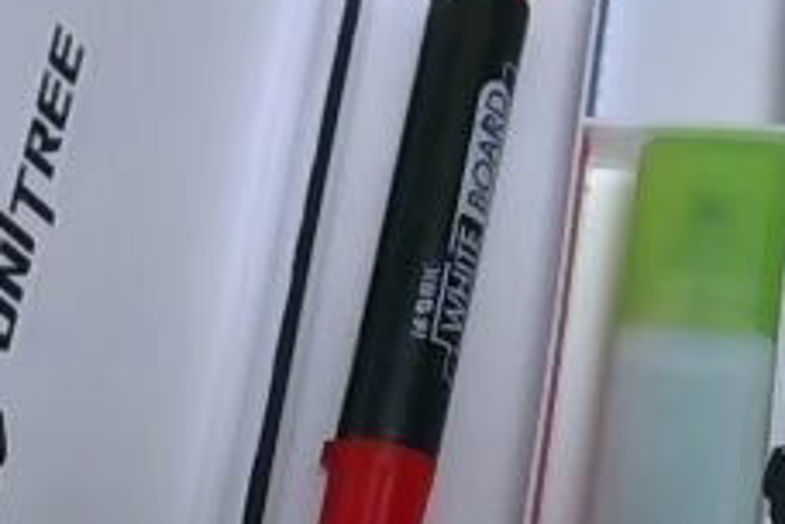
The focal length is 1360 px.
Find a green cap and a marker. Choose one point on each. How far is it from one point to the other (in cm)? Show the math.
Green cap: at (714, 232), depth ≈ 22.6 cm
Marker: at (414, 346), depth ≈ 23.0 cm
Gap in the image plane ≈ 5.3 cm
Depth gap = 23.0 − 22.6 = 0.4 cm
Distance = √(gap in the image plane² + depth gap²) = √(5.3² + 0.4²) = 5.3 cm
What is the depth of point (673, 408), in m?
0.222
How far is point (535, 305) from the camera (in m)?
0.237
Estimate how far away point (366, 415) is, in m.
0.229
